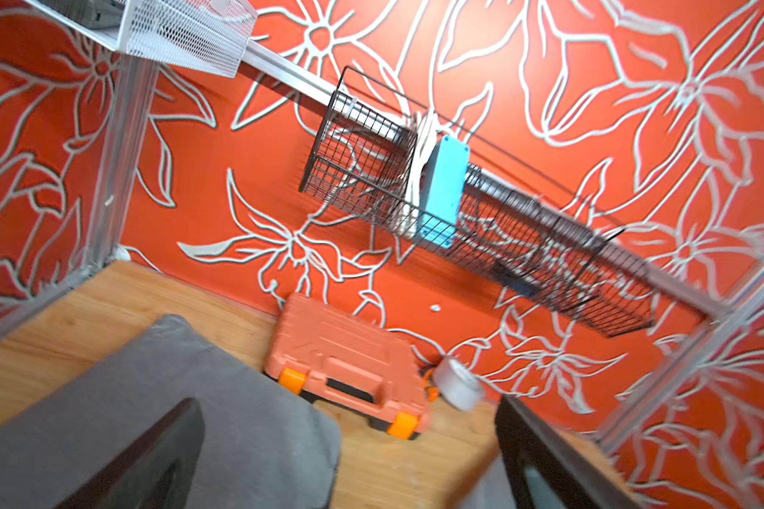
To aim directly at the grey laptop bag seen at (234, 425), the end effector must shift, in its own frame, down.
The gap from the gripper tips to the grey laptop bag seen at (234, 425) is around 32.3 centimetres.
